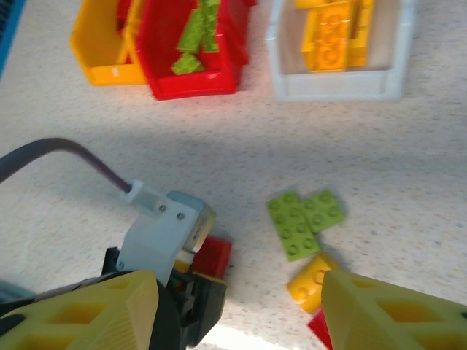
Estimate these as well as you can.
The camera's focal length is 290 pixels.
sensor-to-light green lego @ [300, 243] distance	269 mm.
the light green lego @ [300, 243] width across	29 mm.
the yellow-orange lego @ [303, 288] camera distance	250 mm.
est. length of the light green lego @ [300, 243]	63 mm.
